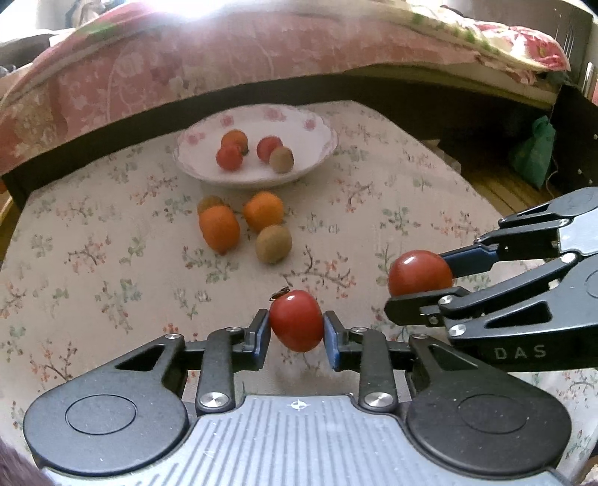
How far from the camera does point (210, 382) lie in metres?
0.07

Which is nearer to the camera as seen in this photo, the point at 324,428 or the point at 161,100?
the point at 324,428

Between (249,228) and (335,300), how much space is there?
0.10m

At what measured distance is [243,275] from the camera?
212mm

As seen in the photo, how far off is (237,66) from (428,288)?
38.1 centimetres

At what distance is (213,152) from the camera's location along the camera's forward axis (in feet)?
1.01

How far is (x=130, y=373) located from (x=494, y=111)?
979mm

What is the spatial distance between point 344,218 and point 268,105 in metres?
0.21

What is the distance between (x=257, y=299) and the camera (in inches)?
7.82

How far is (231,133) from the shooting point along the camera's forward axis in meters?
0.30

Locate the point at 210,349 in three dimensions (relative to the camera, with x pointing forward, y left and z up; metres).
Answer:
(0.091, 0.031, -0.034)

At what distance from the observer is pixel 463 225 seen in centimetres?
25.2

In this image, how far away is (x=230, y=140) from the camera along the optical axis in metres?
0.29

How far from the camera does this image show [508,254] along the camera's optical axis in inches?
5.38

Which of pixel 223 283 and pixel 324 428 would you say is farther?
pixel 223 283

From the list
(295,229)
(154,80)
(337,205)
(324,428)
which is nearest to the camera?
(324,428)

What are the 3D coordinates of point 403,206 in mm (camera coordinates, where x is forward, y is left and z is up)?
(267, -106, 47)

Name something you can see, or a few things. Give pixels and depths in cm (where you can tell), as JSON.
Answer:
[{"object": "green bag", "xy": [533, 153]}, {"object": "kiwi", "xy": [274, 244], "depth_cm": 20.9}, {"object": "white flowered plate", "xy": [321, 127], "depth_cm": 31.3}, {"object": "small red tomato", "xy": [297, 322], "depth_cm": 13.9}, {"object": "pink quilt", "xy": [187, 75], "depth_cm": 31.2}, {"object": "floral tablecloth", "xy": [112, 269], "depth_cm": 20.7}]
